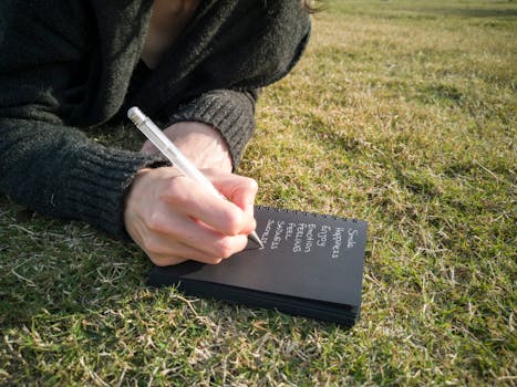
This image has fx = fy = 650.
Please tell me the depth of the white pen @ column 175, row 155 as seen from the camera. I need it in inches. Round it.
19
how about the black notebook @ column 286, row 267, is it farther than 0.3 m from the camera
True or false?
True
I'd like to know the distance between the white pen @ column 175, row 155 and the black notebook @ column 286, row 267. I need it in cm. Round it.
12
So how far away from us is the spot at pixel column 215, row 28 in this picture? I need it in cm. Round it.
62
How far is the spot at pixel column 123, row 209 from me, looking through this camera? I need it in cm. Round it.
49
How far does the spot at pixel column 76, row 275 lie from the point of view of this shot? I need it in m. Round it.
0.49
